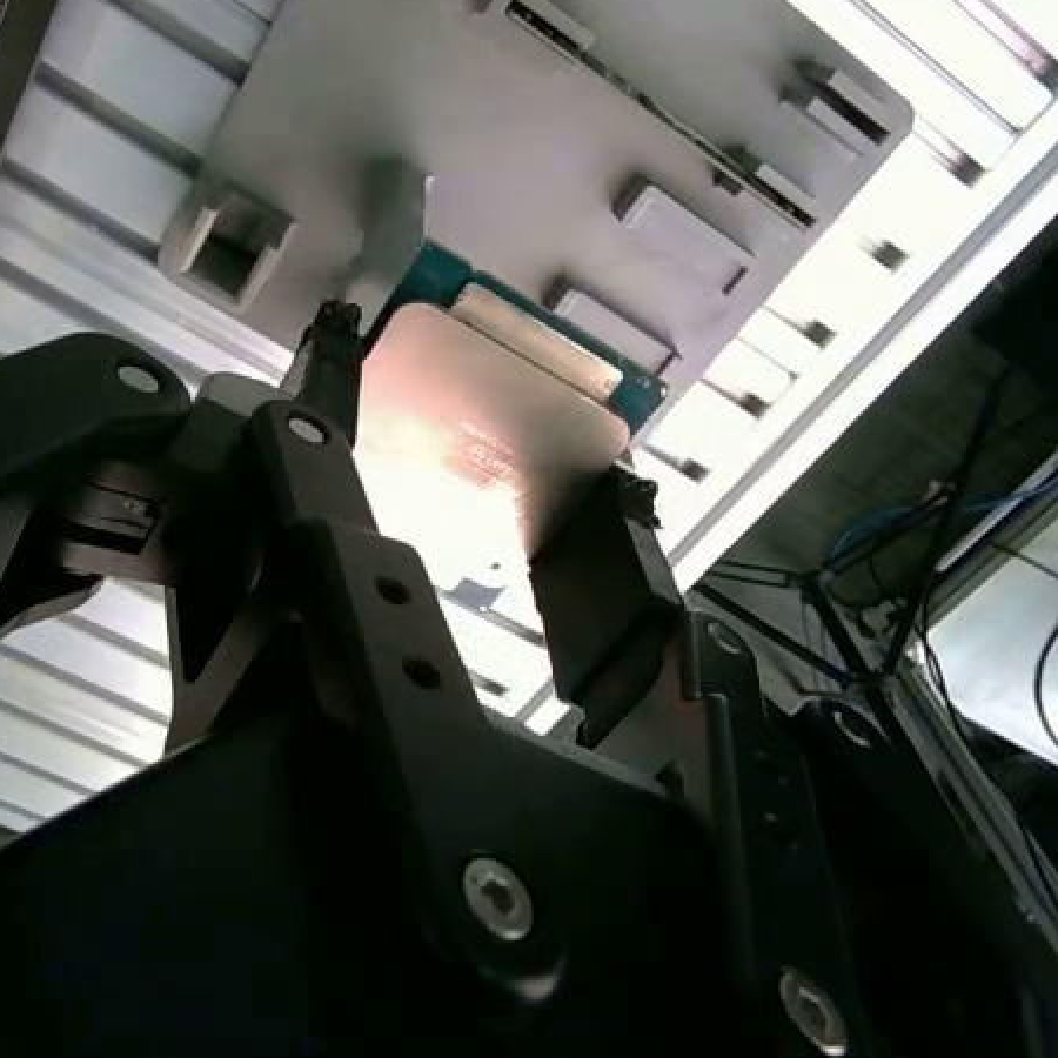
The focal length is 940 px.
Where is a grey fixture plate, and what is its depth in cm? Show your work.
Pixel: (384, 62)
Edge pixels: (226, 114), (859, 186)
Apparent size = √((859 - 226)² + (186 - 114)²) = 637 px
True size ≈ 24.0 cm
Depth = focal length × true size / apparent size = 940 × 24.0 / 637 = 35.4 cm
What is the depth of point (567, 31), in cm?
31.1
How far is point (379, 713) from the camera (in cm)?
7.2
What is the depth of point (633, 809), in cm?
8.5
